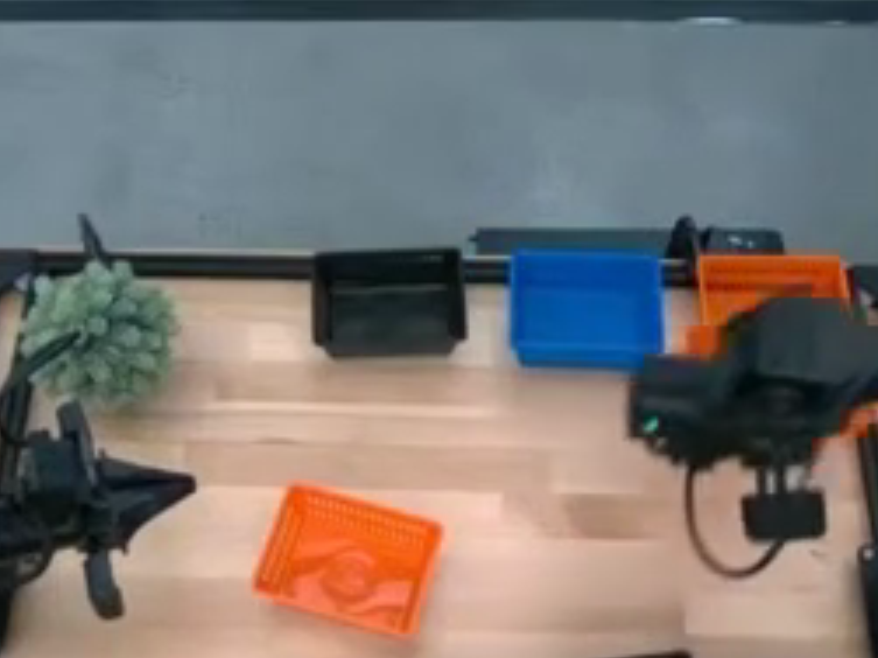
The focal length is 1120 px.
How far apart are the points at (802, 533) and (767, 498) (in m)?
0.04
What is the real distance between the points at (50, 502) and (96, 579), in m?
0.07
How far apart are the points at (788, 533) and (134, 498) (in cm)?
51.2
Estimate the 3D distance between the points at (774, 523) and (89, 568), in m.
0.52
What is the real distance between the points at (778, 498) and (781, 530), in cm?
2.4
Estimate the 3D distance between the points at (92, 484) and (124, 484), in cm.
2.5
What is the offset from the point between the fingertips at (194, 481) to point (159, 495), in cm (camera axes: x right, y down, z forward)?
-2.4, 1.1, -1.9
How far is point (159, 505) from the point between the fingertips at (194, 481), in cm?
3.5
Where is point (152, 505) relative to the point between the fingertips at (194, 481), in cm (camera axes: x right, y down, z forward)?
-3.1, 1.9, -1.6
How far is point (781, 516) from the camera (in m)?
0.85
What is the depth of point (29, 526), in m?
0.86
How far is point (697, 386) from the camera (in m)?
0.76
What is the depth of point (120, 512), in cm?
87.7
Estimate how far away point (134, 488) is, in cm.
91.2
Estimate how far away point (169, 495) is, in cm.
90.4
